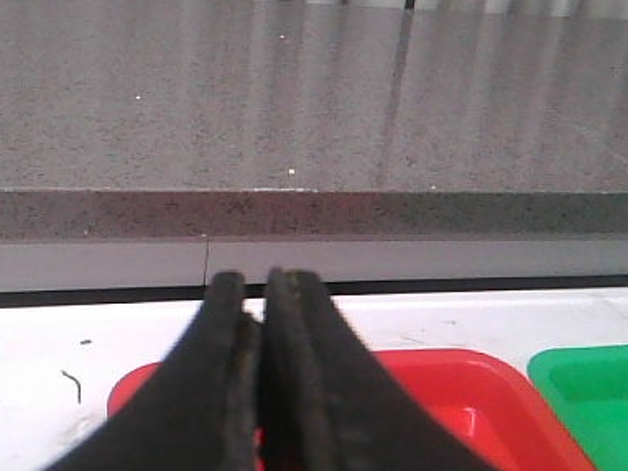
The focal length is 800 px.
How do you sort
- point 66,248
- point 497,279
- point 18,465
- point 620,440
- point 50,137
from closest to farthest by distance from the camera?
1. point 18,465
2. point 620,440
3. point 66,248
4. point 50,137
5. point 497,279

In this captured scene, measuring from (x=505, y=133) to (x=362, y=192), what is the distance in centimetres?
22.3

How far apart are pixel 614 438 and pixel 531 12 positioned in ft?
3.093

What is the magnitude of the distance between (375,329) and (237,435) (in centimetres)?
54.8

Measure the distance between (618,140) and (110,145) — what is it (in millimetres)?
480

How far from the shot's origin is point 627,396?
0.581m

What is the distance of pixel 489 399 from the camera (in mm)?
542

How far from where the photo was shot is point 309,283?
0.118 m

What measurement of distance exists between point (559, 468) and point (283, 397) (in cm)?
41.5

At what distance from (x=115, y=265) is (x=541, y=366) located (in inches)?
12.10

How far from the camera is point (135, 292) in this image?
62.8cm

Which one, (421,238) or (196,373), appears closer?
(196,373)

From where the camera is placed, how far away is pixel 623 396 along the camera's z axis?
1.903ft

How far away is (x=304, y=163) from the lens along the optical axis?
646 mm

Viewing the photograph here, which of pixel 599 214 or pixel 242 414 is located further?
pixel 599 214

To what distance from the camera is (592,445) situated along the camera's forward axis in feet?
1.612

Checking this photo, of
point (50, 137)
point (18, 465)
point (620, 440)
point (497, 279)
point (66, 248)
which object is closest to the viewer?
point (18, 465)

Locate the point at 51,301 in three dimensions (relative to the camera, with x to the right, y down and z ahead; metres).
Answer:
(-0.195, 0.049, 0.601)

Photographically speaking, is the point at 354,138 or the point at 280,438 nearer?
the point at 280,438

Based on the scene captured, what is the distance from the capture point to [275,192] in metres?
0.595

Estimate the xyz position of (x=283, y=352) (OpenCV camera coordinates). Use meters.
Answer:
(-0.004, 0.015, 0.104)

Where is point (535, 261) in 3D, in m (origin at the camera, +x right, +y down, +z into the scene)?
(0.184, 0.021, 0.693)

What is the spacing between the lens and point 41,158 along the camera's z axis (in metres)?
0.592
